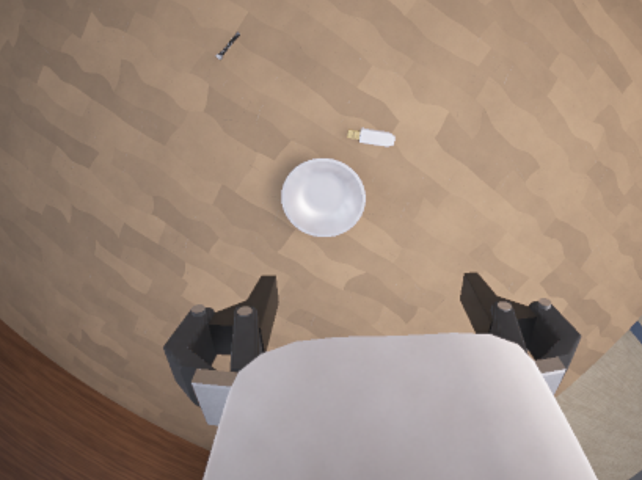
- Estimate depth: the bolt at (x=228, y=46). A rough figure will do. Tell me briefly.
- About 32 centimetres.
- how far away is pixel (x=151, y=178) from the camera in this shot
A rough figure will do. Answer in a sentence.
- Pixel (x=151, y=178) sits about 39 centimetres away.
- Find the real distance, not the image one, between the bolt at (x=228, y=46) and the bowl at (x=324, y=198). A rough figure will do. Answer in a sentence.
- They're about 18 centimetres apart.
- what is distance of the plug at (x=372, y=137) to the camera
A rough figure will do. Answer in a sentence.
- I'd say 35 centimetres.
